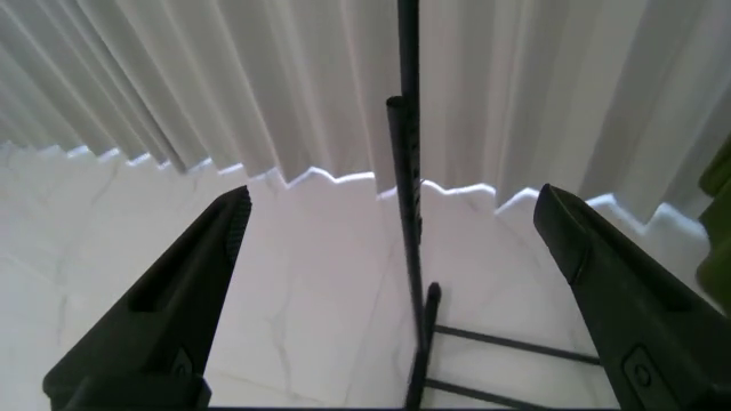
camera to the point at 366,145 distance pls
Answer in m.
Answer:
Approximately 1.344 m.
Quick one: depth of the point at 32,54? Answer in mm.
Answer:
Roughly 1431 mm from the viewpoint.
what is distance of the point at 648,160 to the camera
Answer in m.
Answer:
I'd say 1.039 m.
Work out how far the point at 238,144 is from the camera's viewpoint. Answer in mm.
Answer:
Roughly 1432 mm.
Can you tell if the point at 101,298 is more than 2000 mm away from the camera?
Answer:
No
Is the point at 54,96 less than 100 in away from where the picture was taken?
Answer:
Yes
